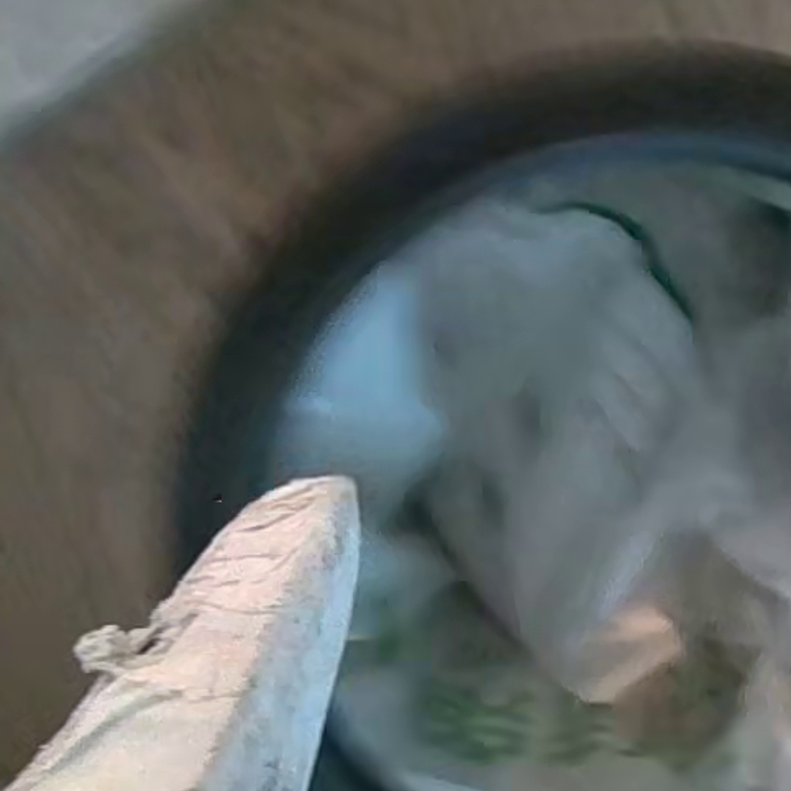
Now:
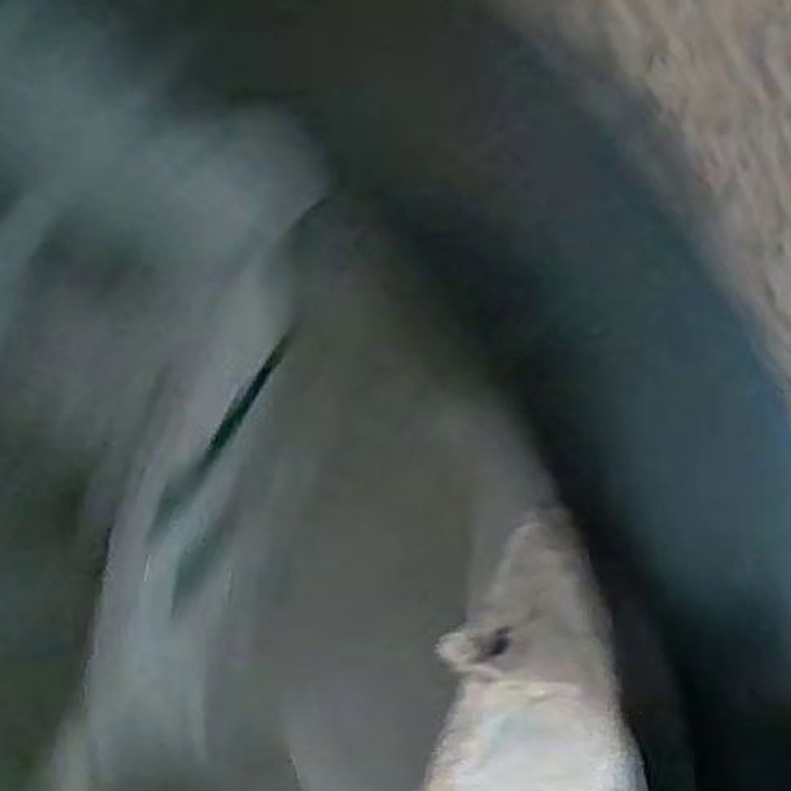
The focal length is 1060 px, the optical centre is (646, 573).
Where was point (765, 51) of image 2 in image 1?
out of view
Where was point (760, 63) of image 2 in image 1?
out of view
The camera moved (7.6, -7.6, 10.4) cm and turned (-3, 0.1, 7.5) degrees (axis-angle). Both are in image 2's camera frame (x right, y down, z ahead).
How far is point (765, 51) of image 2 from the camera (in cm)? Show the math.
In image 1: out of view, so can't triangulate
Estimated depth ≈ 41.4 cm
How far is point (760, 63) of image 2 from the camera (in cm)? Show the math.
In image 1: out of view, so can't triangulate
Estimated depth ≈ 41.6 cm
